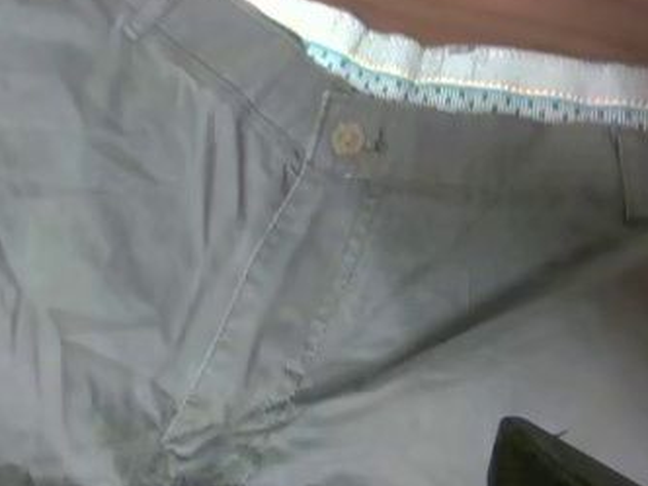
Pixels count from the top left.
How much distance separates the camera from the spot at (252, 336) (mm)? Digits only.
278
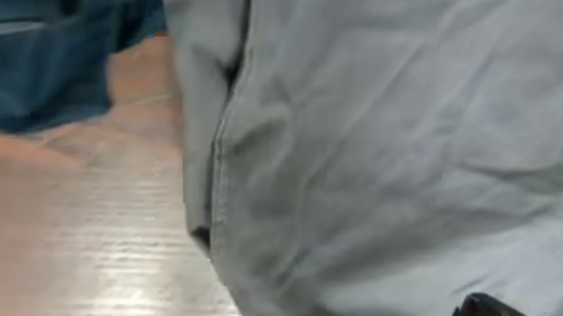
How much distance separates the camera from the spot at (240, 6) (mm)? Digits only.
249
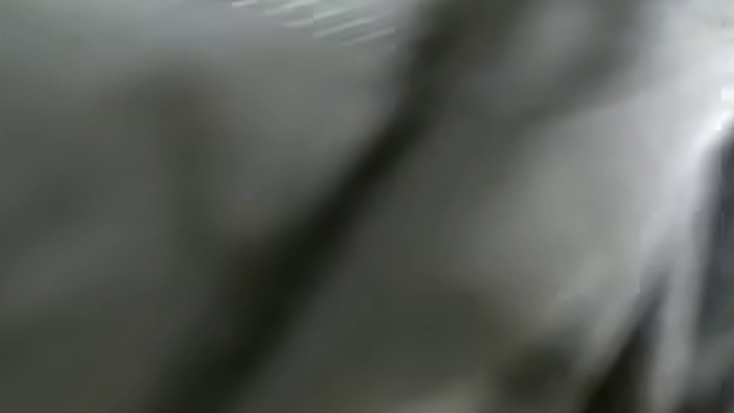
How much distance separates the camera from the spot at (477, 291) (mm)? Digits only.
127
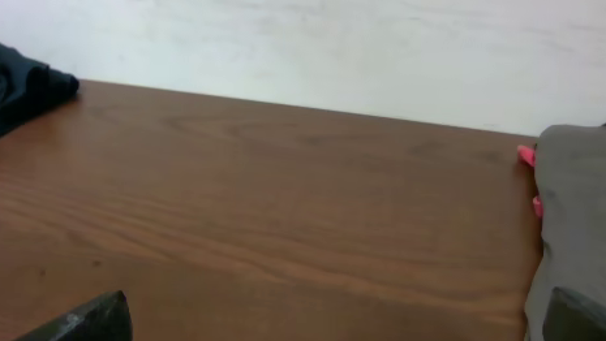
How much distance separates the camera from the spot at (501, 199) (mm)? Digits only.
436
